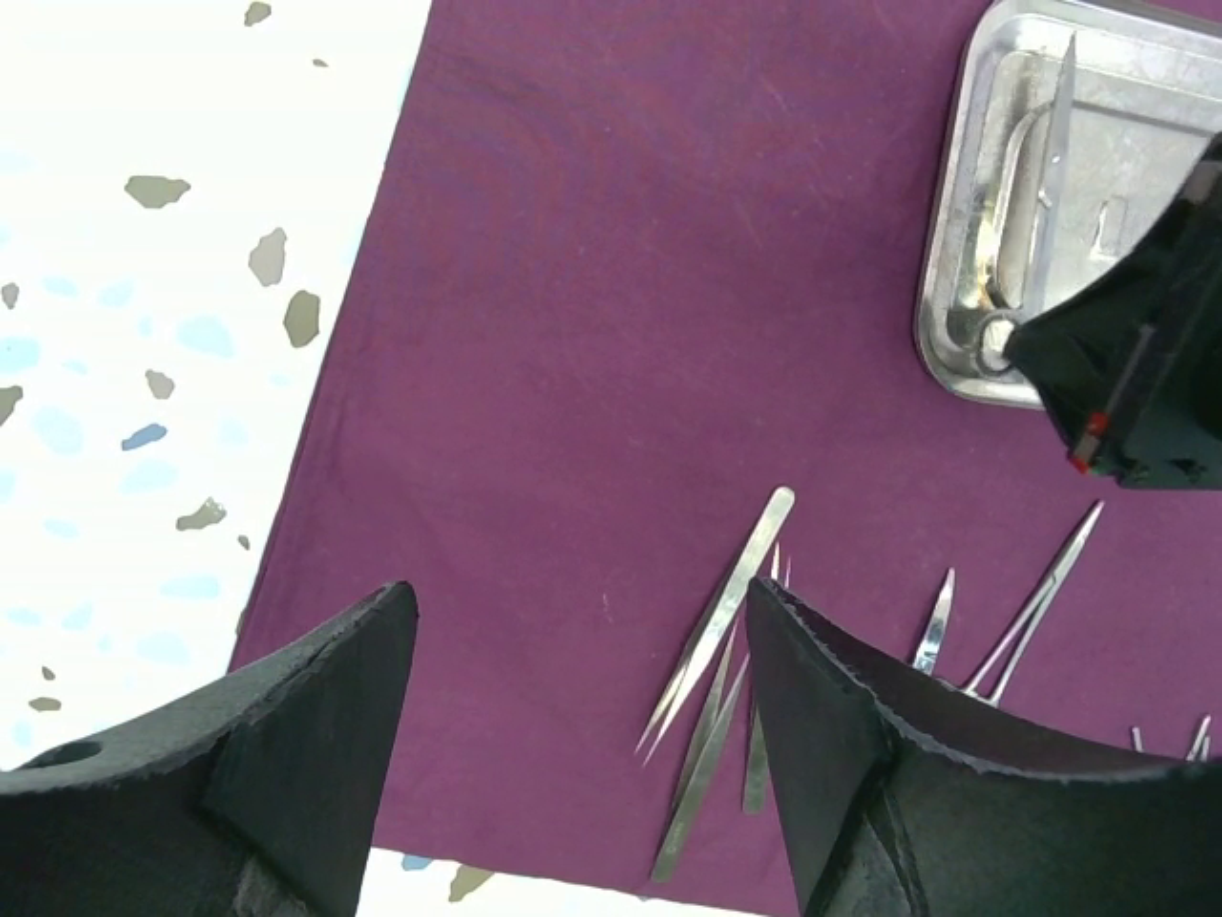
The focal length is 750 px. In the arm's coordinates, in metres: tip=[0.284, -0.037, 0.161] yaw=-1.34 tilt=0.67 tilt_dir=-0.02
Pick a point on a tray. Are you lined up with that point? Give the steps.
Tray: at (1148, 75)
Where the gripper would land, going straight down: (523, 455)
Error right in the image ≈ 0.266 m
Error up in the image ≈ 0.155 m
Image right, in the arm's axes = (cos(yaw), sin(yaw)) = (cos(-1.34), sin(-1.34)) = (0.229, -0.973)
Image up, in the arm's axes = (-sin(yaw), cos(yaw)) = (0.973, 0.229)
Move = error right × image right + error up × image up = 0.266 × (0.229, -0.973) + 0.155 × (0.973, 0.229) = (0.212, -0.223) m
New position = tip + move = (0.284, -0.037) + (0.212, -0.223) = (0.496, -0.260) m
Distance to move = √(0.212² + (-0.223)²) = 0.308 m
Lined up (within 0.02 m)? 0.308 ≥ 0.02, so no
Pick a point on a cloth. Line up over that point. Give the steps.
Cloth: at (625, 319)
Where the gripper would land, going straight down: (523, 455)
Error right in the image ≈ 0.040 m
Error up in the image ≈ 0.052 m
Image right, in the arm's axes = (cos(yaw), sin(yaw)) = (cos(-1.34), sin(-1.34)) = (0.229, -0.973)
Image up, in the arm's axes = (-sin(yaw), cos(yaw)) = (0.973, 0.229)
Move = error right × image right + error up × image up = 0.040 × (0.229, -0.973) + 0.052 × (0.973, 0.229) = (0.060, -0.027) m
New position = tip + move = (0.284, -0.037) + (0.060, -0.027) = (0.344, -0.064) m
Distance to move = √(0.060² + (-0.027)²) = 0.066 m
Already lined up (within 0.02 m)? 0.066 ≥ 0.02, so no
